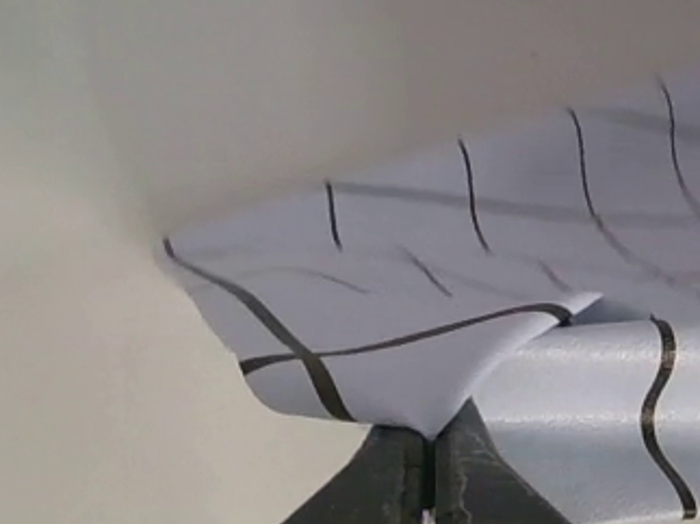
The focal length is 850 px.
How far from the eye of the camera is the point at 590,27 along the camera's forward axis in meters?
0.628

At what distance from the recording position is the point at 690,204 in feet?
1.632

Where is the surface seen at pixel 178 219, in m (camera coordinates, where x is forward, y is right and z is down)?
(0.493, -0.096, -0.023)

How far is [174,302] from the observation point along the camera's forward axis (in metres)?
0.476

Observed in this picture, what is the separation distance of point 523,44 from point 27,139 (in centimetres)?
33.6

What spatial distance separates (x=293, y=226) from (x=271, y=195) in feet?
0.084

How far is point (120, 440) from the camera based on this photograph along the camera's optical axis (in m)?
0.443

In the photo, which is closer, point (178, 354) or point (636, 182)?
point (178, 354)

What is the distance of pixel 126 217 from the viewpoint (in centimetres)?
48.6

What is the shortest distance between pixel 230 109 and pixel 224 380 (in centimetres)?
16.8

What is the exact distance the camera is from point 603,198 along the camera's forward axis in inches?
19.57

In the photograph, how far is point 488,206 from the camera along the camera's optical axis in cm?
50.1

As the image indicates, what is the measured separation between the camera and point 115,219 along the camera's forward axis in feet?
1.589

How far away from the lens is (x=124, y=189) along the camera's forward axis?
0.492 metres

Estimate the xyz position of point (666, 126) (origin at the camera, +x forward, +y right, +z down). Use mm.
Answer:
(533, 205, -88)

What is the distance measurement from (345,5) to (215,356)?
257mm

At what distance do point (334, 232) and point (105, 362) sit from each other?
145mm

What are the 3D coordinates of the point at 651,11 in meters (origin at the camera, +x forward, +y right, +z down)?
(0.652, 0.238, -0.198)

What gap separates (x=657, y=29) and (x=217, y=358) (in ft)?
1.410
